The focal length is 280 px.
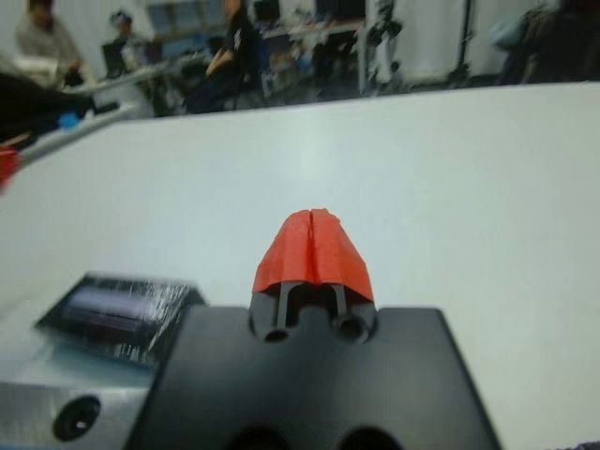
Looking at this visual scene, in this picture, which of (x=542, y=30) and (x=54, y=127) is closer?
(x=54, y=127)

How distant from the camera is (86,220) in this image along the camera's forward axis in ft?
1.206

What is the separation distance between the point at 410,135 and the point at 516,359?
36.8 cm

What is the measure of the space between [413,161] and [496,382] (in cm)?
28.2

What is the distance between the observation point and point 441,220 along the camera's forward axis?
0.248 metres

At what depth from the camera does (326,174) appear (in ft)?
1.191

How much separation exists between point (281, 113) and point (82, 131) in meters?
0.712

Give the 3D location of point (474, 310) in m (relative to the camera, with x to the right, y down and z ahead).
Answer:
(0.102, 0.042, 0.171)

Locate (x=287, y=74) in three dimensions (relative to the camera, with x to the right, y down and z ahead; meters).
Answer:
(-0.242, -1.859, 3.085)

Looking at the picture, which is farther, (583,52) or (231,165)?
(583,52)

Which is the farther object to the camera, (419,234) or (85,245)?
(85,245)

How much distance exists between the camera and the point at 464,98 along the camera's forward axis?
0.526 metres

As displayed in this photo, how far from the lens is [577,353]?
0.141m

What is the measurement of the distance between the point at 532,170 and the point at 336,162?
0.735 feet

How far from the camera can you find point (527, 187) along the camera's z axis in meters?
0.269

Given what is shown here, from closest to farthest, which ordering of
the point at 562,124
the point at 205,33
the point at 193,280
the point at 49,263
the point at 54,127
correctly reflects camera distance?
the point at 193,280, the point at 49,263, the point at 562,124, the point at 54,127, the point at 205,33

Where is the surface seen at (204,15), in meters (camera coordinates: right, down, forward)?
(-1.160, -2.527, 3.071)

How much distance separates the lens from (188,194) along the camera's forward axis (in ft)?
1.255

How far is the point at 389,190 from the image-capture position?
305 mm

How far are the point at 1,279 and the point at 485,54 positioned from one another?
3.457m

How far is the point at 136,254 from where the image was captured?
0.927 ft

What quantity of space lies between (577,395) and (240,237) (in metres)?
0.257

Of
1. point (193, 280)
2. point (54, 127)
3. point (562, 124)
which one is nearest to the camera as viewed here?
point (193, 280)
